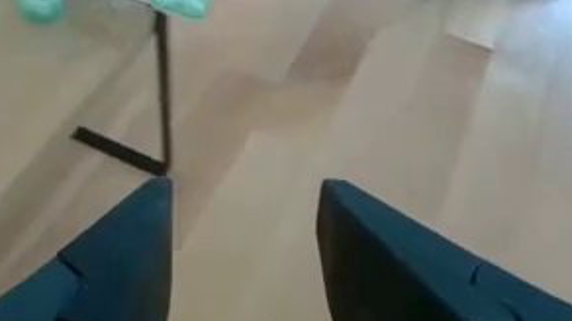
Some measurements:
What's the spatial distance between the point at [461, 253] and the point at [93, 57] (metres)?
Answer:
approx 0.252m
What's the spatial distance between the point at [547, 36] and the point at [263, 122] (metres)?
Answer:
approx 0.271m
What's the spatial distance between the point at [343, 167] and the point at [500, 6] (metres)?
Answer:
approx 0.245m
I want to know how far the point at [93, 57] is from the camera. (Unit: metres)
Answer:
Maybe 0.299m.
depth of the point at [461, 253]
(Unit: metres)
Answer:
I'd say 0.084m.
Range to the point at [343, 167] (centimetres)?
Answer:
I'd estimate 46.3cm.
